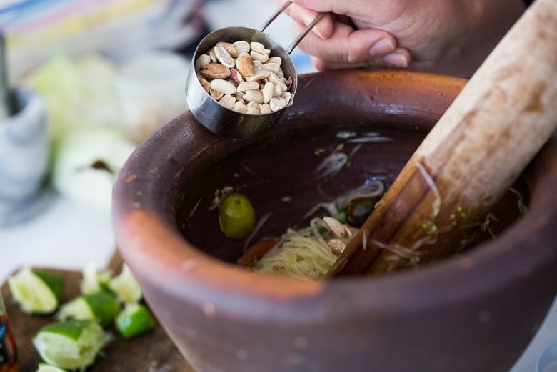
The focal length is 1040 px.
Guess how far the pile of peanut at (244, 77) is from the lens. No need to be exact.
58 cm, roughly.
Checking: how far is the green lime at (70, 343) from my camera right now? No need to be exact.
Roughly 66 cm.
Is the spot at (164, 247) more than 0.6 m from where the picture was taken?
no
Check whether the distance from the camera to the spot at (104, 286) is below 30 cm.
no
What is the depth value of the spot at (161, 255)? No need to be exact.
Estimated at 48 cm.
